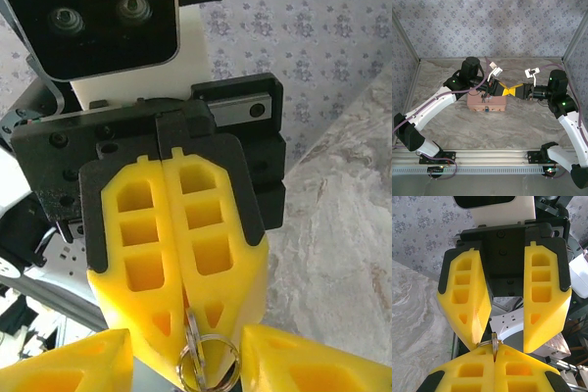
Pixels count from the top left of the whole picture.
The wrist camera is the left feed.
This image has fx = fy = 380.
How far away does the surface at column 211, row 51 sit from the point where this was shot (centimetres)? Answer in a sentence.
The surface at column 211, row 51 has a depth from the camera of 73.5 centimetres.
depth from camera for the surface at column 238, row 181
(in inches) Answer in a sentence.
The surface at column 238, row 181 appears at a camera distance of 4.8 inches.
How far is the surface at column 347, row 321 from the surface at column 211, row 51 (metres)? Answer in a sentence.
Going straight from the surface at column 347, row 321 to the surface at column 211, row 51 covers 0.526 metres.
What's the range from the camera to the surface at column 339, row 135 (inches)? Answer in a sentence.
The camera sees the surface at column 339, row 135 at a depth of 29.0 inches.
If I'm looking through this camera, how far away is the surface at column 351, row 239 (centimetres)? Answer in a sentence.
The surface at column 351, row 239 has a depth from the camera of 56.6 centimetres.
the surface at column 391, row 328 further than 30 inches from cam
no
